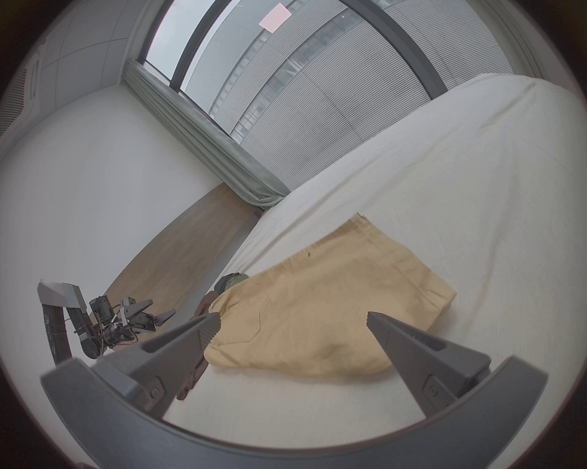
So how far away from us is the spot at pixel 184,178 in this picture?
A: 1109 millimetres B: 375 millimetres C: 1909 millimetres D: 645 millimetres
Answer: A
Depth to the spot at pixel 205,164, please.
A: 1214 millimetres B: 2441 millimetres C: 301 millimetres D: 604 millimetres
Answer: A
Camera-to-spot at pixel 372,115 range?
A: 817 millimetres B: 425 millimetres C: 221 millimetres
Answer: A
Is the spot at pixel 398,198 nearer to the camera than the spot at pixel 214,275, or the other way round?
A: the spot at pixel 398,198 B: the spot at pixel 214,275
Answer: A
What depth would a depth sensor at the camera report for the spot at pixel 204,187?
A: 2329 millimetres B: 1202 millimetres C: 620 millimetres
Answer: B
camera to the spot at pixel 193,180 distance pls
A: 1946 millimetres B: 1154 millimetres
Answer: B
